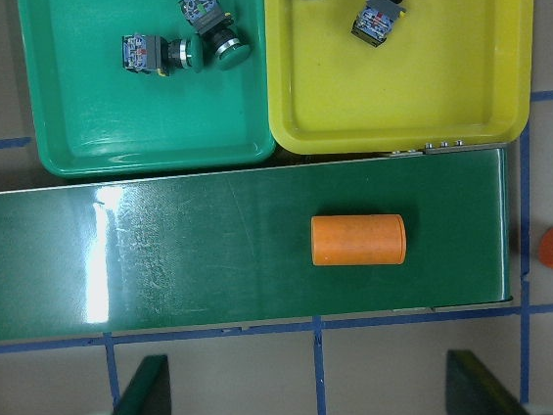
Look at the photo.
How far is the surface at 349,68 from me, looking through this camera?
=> Estimated at 483 millimetres.
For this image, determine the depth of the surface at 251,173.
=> The camera is 432 millimetres from the surface at 251,173.
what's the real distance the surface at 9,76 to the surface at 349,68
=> The distance is about 368 millimetres.
